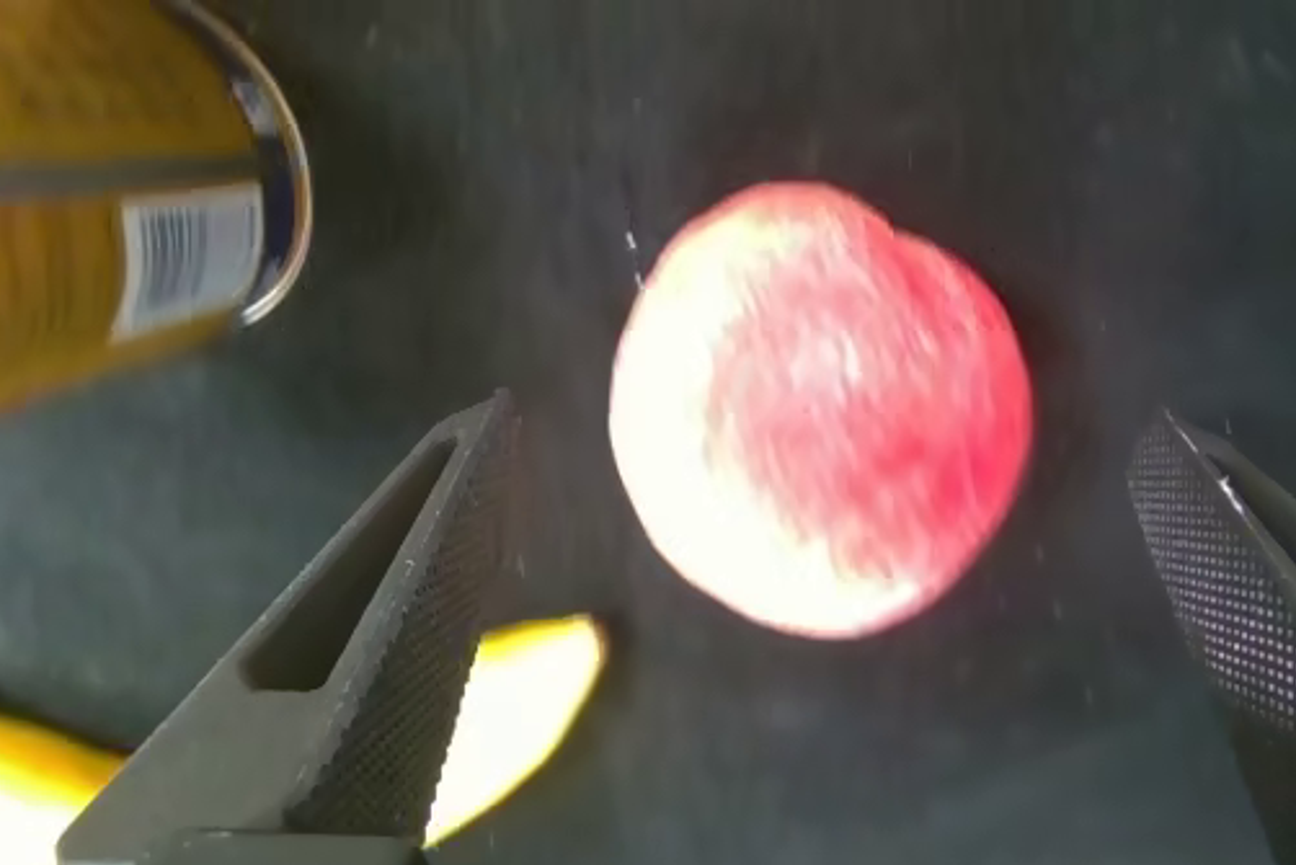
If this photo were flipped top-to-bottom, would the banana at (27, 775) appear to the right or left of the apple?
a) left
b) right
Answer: a
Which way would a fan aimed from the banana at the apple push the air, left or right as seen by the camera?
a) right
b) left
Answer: a
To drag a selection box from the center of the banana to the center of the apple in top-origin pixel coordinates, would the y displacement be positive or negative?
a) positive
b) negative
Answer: b
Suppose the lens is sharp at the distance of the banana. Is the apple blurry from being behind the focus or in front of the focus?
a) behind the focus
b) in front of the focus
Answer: b
